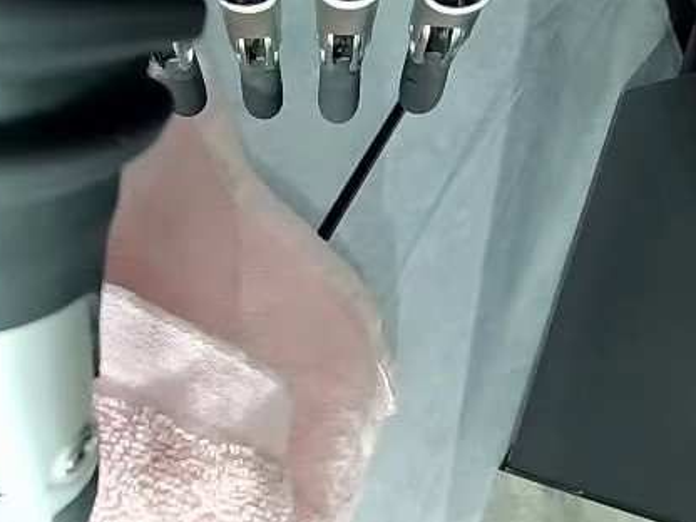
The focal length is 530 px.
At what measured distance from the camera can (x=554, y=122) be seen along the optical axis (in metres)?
0.500

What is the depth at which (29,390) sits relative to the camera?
65 mm

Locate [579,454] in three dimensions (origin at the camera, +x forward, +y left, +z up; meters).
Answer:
(0.360, -0.146, -0.123)

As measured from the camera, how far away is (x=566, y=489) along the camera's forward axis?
35.2 cm

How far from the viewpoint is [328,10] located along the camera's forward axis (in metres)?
0.153

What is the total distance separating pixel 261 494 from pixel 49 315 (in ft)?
0.411

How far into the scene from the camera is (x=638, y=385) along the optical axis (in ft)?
1.199

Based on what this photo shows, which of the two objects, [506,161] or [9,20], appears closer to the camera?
[9,20]

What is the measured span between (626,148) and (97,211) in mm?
546

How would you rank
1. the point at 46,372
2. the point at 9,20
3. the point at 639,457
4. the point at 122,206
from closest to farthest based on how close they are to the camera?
the point at 9,20
the point at 46,372
the point at 122,206
the point at 639,457

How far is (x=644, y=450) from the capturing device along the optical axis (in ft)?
1.110

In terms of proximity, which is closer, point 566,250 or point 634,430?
point 634,430

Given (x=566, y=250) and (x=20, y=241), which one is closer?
(x=20, y=241)

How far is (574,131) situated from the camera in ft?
1.719

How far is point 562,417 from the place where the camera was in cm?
38.2

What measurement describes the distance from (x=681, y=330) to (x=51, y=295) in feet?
1.324

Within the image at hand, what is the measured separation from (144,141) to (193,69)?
101 mm

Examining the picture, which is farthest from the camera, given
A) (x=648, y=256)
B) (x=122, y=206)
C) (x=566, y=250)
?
(x=566, y=250)

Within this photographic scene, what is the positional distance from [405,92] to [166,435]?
0.438ft

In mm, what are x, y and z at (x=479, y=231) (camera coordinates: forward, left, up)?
(414, -99, 23)

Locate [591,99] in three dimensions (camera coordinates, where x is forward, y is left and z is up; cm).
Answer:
(54.5, -24.0, 16.1)

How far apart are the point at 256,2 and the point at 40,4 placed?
10.8cm

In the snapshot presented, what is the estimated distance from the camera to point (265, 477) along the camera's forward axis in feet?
0.557
